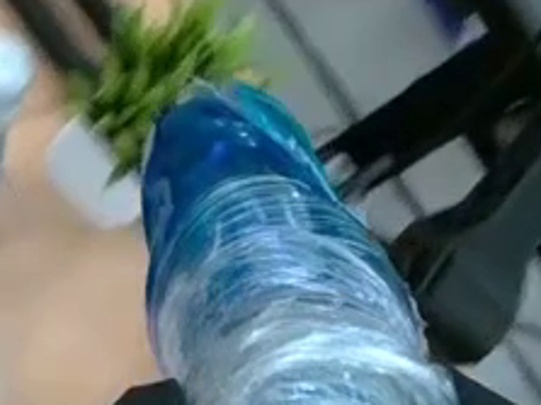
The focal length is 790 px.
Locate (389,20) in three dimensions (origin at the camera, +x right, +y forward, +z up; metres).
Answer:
(0.399, 2.759, 0.616)

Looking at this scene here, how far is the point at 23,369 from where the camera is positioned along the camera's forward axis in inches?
16.09

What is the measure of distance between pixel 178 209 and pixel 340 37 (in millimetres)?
2416

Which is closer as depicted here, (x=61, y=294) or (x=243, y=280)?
(x=243, y=280)

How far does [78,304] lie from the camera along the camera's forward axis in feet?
1.477

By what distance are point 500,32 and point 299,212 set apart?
0.720 meters

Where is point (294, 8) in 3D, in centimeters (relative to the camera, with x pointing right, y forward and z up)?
(6.7, 238.1, 57.1)

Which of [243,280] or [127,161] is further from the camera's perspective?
[127,161]

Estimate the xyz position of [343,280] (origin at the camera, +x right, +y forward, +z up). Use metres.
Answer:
(0.010, 0.106, -0.011)

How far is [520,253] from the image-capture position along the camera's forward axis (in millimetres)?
448

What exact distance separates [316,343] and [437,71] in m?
0.777

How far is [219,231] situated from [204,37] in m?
0.296

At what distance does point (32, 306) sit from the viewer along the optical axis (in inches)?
16.89

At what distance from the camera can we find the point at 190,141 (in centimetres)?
14.8

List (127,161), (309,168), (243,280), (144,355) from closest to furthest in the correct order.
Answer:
(243,280)
(309,168)
(127,161)
(144,355)

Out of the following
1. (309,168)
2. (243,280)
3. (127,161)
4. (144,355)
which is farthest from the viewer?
(144,355)

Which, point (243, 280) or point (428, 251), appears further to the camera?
point (428, 251)

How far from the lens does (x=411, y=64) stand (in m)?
2.712

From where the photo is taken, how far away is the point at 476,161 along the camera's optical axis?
0.835 meters

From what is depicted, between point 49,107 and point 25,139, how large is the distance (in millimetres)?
33

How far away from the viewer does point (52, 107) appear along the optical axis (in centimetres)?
50.0

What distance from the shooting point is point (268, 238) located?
0.370 feet

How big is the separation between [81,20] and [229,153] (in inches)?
16.89
